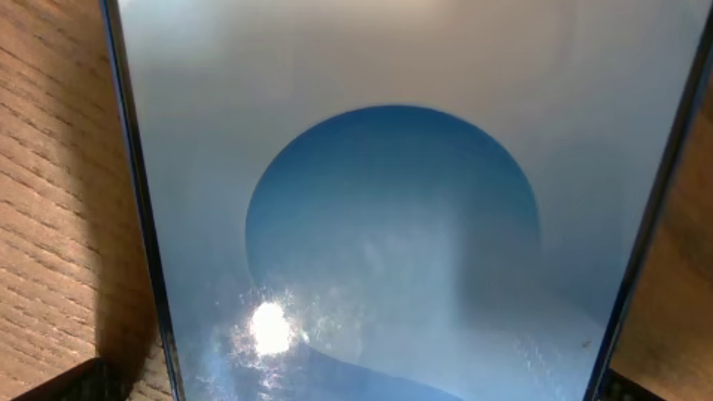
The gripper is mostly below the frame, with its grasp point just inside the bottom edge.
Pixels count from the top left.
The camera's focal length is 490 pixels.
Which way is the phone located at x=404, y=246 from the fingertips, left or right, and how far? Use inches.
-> Right by 0.4 in.
